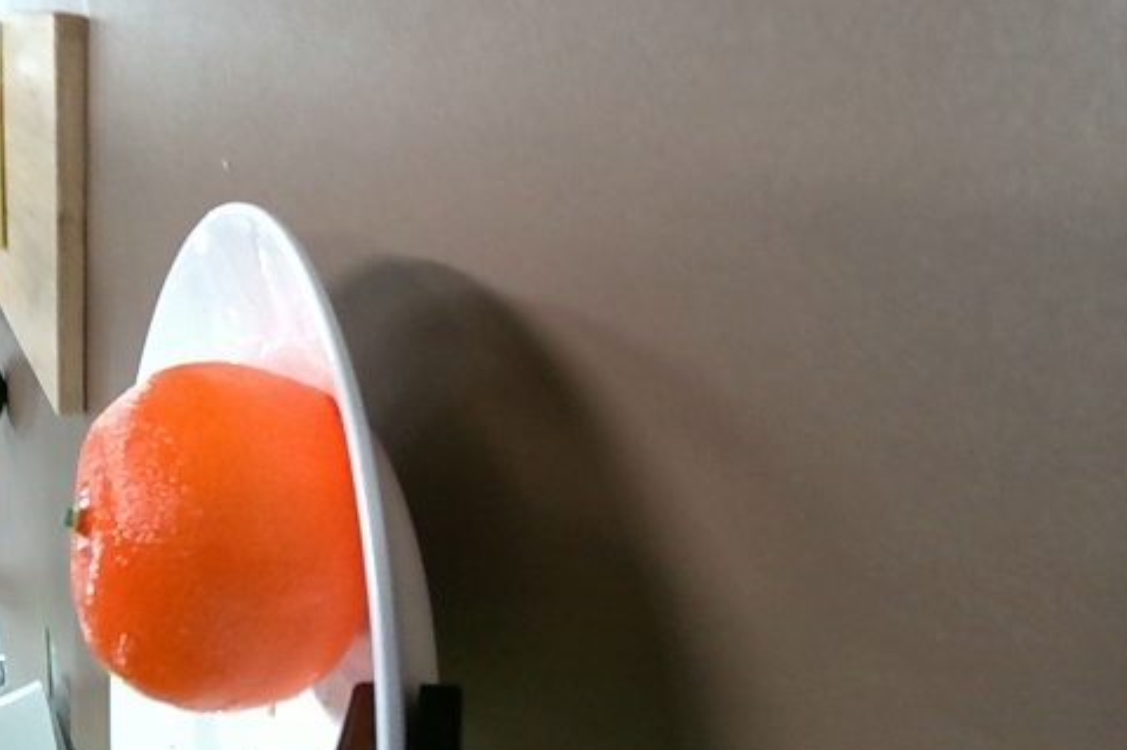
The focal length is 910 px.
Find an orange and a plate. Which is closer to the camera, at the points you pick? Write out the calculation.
Orange: pixel (217, 537), depth: about 15.7 cm
Plate: pixel (243, 299), depth: about 22.2 cm
Depths: 15.7 < 22.2
Answer: orange
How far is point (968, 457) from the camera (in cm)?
10.8
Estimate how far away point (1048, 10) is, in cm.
9.7
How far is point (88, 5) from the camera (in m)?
0.496
